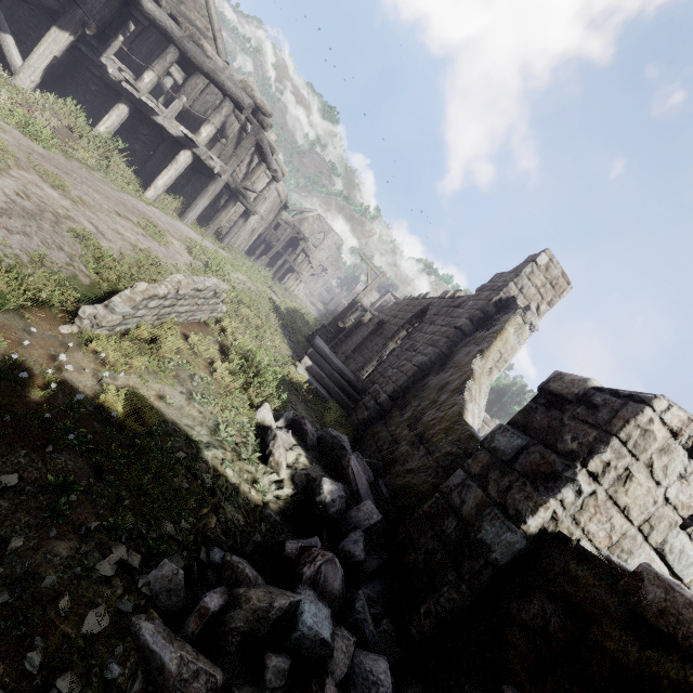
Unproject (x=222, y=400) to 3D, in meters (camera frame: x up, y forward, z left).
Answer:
(-0.82, 5.29, 1.89)

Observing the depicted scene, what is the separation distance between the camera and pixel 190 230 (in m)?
12.3

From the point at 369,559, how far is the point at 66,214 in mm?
6715

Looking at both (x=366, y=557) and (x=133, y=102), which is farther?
(x=133, y=102)

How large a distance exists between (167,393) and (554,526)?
462 centimetres

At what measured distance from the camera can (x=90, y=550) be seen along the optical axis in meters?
2.43

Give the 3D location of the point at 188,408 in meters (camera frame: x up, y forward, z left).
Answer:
(-0.81, 4.50, 2.05)

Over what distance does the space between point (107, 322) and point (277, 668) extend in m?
3.69

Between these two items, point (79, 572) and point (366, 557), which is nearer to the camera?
point (79, 572)

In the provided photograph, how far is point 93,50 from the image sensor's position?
11.0 meters

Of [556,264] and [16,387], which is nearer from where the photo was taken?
[16,387]

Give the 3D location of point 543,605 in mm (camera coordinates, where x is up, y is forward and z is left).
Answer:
(-2336, 3121, -1770)

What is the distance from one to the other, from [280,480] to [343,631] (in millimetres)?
2035

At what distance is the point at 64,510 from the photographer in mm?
2453

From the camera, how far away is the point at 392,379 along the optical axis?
31.7ft

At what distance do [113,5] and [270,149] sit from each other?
6.96m

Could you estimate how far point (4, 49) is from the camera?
9.26m

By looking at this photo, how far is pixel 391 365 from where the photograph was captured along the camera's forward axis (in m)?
11.9

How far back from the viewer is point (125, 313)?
4105 millimetres

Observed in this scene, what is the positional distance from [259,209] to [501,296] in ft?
69.7

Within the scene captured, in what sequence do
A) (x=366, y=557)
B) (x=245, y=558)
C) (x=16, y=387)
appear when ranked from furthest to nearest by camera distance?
(x=366, y=557)
(x=245, y=558)
(x=16, y=387)

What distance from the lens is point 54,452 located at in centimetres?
268

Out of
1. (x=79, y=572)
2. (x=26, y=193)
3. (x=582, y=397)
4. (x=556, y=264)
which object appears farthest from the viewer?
(x=556, y=264)
